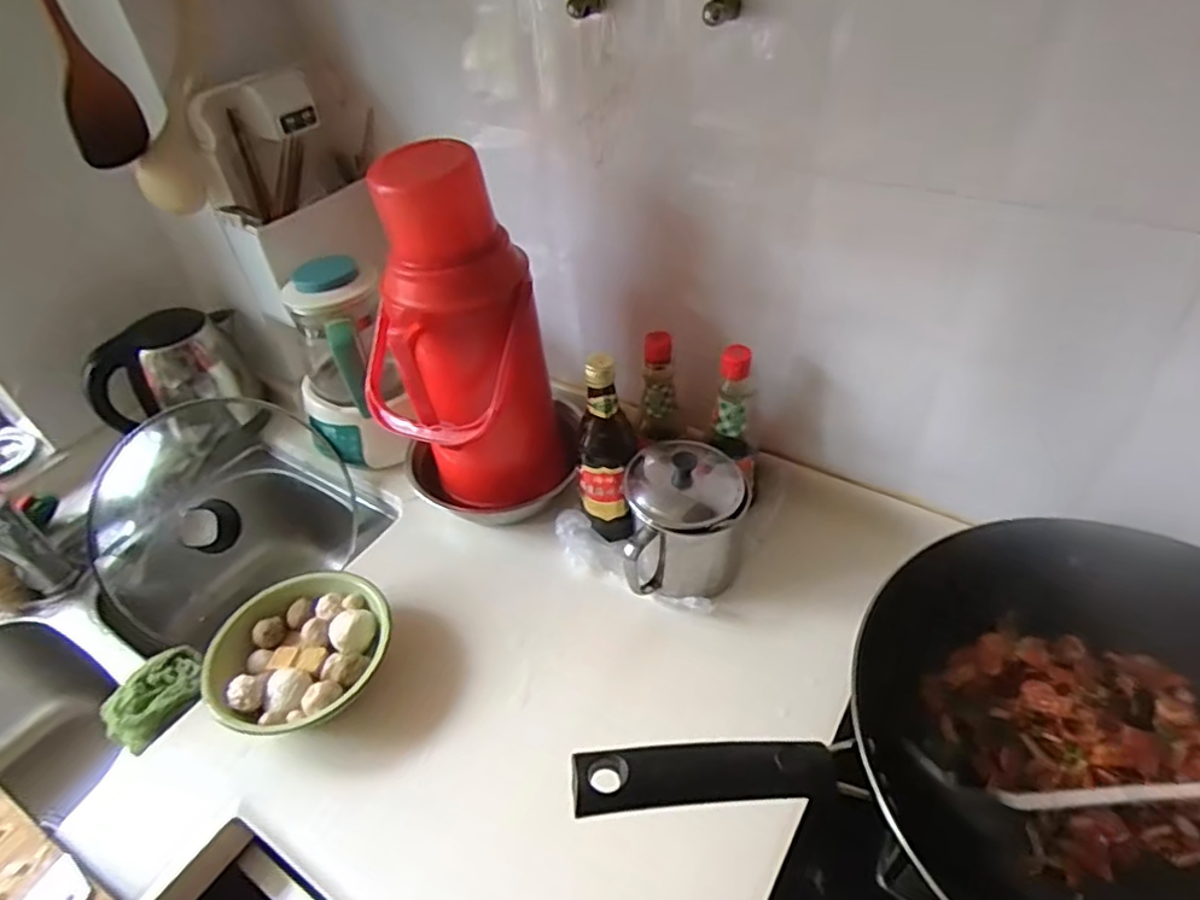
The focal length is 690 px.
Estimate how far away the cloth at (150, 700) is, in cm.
72.8
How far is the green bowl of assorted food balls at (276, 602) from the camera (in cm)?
69.9
